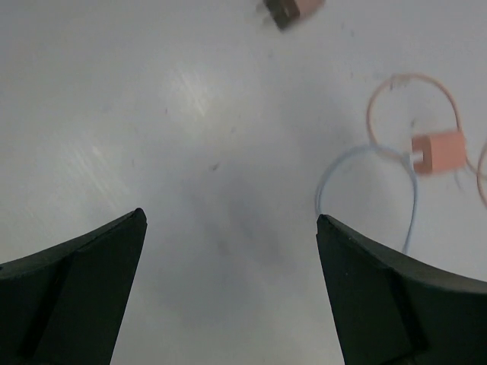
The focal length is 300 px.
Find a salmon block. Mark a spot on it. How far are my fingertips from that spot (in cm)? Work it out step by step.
Where the fingertips would meet: pixel (230, 219), depth ≈ 14.9 cm
Salmon block: pixel (438, 151), depth ≈ 30.7 cm
Forward = object depth − fingertip depth = 30.7 − 14.9 = 15.8 cm
Right of the fingertips ≈ 21.0 cm
Down from the fingertips ≈ -5.2 cm
Total distance = √(forward² + right² + down²) = √(15.8² + 21.0² + (-5.2)²) = 26.8 cm
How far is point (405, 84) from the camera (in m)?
0.32
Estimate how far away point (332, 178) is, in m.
0.32
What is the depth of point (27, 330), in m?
0.07
